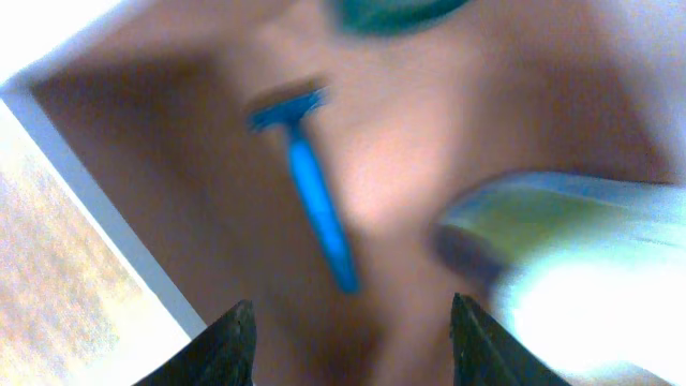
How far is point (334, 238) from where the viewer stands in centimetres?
20.4

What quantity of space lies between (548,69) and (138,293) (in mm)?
275

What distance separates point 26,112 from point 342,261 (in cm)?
15.5

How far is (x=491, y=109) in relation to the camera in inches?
7.95

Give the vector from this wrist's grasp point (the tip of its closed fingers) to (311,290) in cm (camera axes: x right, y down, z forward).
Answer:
(-1.7, 2.4, 11.5)

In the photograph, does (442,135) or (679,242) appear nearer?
(679,242)

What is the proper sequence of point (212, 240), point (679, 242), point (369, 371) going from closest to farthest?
point (679, 242) < point (212, 240) < point (369, 371)

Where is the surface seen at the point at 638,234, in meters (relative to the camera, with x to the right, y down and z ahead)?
(0.093, 0.013, 0.107)

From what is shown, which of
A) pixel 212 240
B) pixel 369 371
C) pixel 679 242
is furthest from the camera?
pixel 369 371

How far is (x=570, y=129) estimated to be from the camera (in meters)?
0.208

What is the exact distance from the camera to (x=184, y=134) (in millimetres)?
192

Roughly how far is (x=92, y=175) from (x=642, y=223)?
178 mm

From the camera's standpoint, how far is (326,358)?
0.213 metres

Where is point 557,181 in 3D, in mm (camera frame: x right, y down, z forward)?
(102, -5, 161)

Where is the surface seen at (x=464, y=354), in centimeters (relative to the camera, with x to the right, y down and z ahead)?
(2.9, 3.8, 8.1)

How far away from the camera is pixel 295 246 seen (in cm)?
20.6

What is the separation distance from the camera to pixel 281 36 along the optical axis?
18.9 cm

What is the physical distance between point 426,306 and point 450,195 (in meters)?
0.071

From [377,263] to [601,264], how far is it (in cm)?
12.1

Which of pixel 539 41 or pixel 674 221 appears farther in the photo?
pixel 539 41

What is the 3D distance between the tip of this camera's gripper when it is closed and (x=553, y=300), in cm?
7.2

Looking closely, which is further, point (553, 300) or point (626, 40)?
point (626, 40)

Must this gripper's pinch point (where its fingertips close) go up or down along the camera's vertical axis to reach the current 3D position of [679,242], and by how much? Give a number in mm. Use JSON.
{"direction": "up", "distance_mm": 20}

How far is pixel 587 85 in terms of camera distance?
0.204 meters

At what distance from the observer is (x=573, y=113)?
0.676ft

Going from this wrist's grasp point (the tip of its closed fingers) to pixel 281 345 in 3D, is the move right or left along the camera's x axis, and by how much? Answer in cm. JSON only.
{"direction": "left", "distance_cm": 2.9}

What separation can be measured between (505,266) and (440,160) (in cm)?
8.7
